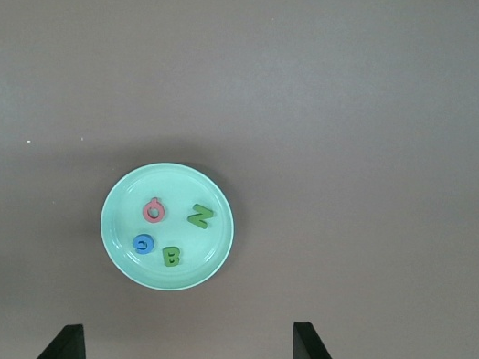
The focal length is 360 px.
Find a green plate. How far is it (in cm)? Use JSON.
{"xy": [166, 204], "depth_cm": 54.1}
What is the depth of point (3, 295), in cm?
58.8
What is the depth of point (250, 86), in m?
0.503
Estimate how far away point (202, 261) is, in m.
0.555
